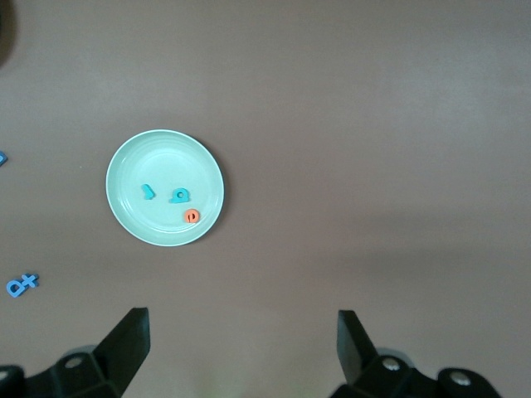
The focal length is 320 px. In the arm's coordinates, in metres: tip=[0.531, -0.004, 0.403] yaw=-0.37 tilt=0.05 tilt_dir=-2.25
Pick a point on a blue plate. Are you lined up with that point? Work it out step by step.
Blue plate: pixel (161, 165)
Spot straight below the gripper: (262, 196)
Error right in the image: about -0.173 m
Error up in the image: about 0.057 m
Image right, in the arm's axes = (cos(yaw), sin(yaw)) = (cos(-0.37), sin(-0.37)) = (0.932, -0.362)
Image up, in the arm's axes = (-sin(yaw), cos(yaw)) = (0.362, 0.932)
Move = error right * image right + error up * image up = -0.173 * (0.932, -0.362) + 0.057 * (0.362, 0.932) = (-0.141, 0.116) m
New position = tip + move = (0.531, -0.004) + (-0.141, 0.116) = (0.390, 0.112) m
Distance to move = sqrt((-0.141)^2 + 0.116^2) = 0.183 m
Lined up (within 0.02 m)? 0.183 >= 0.02, so no
